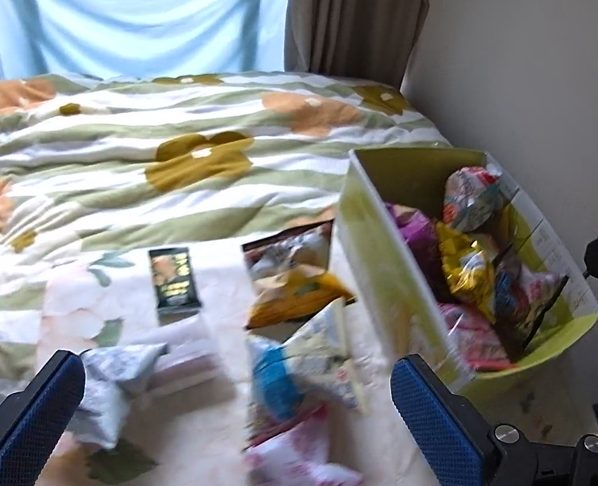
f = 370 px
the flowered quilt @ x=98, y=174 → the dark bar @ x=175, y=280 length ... 562 mm
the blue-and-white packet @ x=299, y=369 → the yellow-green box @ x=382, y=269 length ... 149 mm
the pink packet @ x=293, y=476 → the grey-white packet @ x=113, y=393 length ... 162 mm
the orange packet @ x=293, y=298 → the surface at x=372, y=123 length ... 890 mm
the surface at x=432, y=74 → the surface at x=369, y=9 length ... 381 mm
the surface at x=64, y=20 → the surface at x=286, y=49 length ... 951 mm
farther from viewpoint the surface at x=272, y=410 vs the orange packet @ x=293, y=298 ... The orange packet @ x=293, y=298
